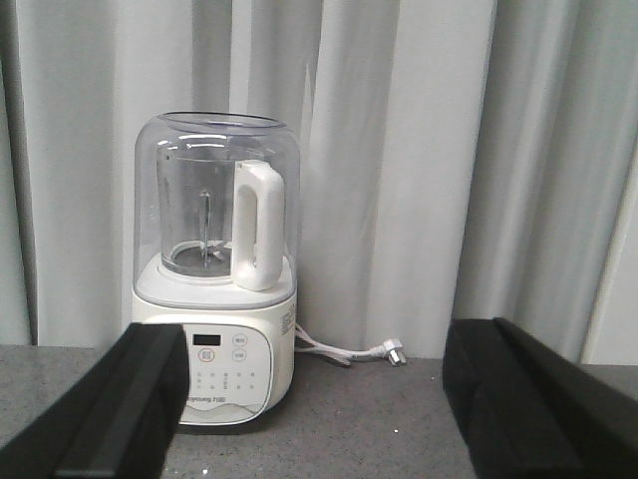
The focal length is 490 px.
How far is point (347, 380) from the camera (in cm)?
71.3
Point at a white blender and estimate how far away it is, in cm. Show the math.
Position in the image: (217, 175)
Opposite edges: (134, 267), (295, 271)
Size in the image = √((295 - 134)² + (271 - 267)²) = 161 px
Actual size ≈ 19.9 cm
Depth = focal length × actual size / size in the image = 490 × 19.9 / 161 = 60.6 cm
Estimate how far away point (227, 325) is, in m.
0.55
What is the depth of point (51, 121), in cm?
65.4
